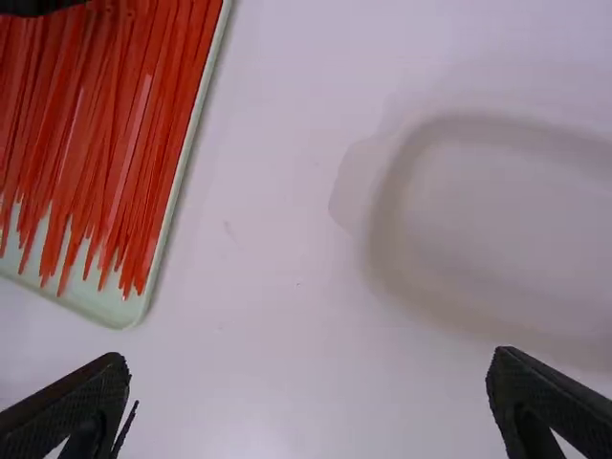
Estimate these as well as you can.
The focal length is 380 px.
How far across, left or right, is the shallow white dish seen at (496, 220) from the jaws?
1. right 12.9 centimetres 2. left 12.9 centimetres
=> 1
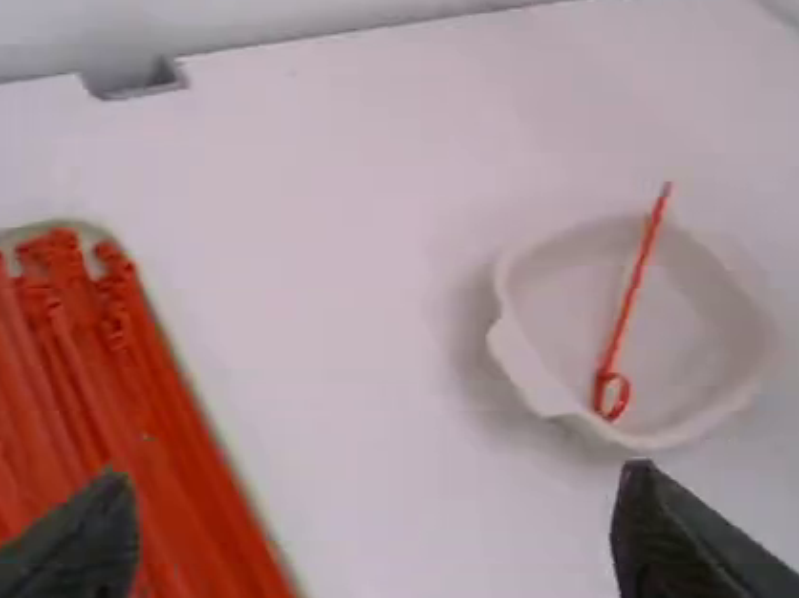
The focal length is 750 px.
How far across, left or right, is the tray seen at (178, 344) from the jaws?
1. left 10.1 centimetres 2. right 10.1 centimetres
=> 1
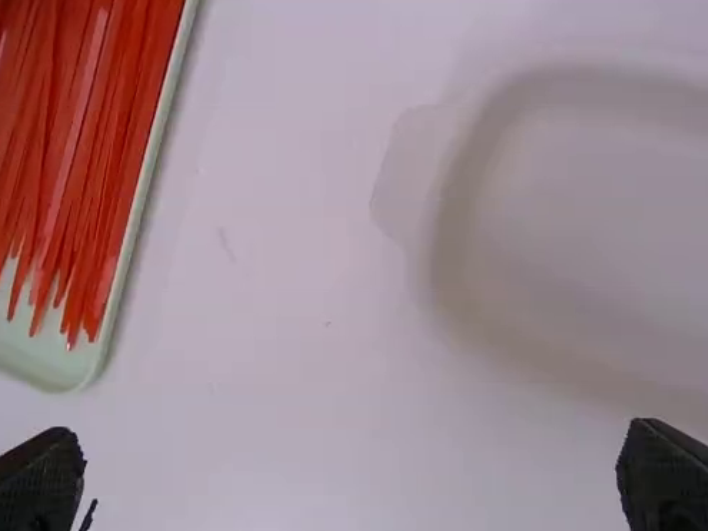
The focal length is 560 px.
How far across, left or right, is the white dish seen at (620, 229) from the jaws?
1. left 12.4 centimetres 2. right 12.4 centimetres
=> 2
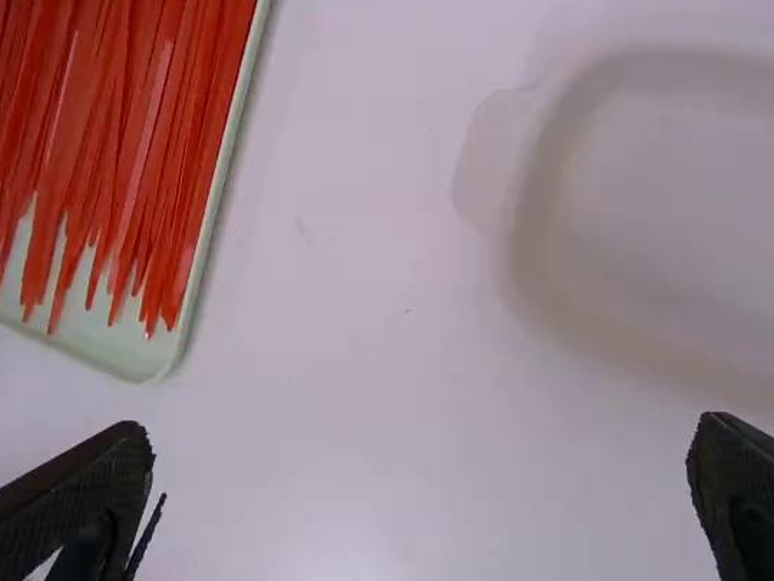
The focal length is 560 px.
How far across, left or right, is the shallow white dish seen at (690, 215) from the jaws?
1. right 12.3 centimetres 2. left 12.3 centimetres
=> 1
